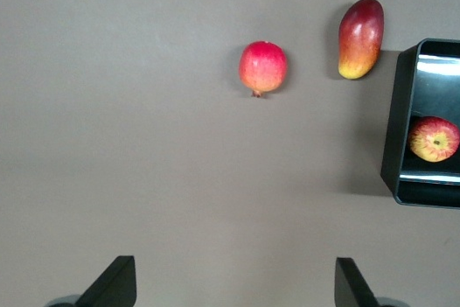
Gripper-view vertical move to the box located at x=398, y=148 = up
the box located at x=398, y=148 lateral side relative to the gripper = right
TCP approach distance the box located at x=398, y=148 (m) = 0.352
